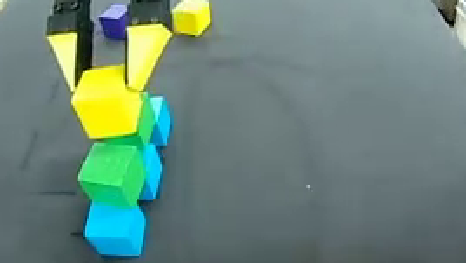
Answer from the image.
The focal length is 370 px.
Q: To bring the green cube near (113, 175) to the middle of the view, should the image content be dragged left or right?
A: right
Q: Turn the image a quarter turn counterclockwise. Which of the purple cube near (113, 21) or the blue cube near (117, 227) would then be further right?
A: the blue cube
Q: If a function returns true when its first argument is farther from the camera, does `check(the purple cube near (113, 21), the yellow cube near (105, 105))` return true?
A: yes
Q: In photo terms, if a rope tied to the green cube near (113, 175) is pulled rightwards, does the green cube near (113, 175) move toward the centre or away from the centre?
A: toward the centre
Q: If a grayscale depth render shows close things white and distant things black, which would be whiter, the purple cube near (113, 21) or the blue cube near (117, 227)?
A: the blue cube
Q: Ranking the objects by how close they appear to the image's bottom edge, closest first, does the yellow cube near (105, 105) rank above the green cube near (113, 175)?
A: no
